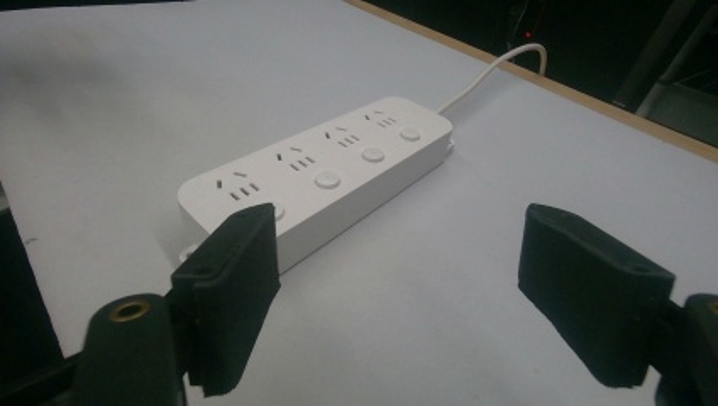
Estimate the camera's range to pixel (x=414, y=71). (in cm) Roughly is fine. Around 44 centimetres.
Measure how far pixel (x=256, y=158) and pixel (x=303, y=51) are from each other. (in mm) Straight line: 267 millimetres.
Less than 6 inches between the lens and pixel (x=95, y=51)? No.
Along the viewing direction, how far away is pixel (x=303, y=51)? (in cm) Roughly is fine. It's 44 centimetres away.
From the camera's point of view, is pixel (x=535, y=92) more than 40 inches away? No.
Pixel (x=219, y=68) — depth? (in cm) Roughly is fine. Estimated at 38 centimetres.
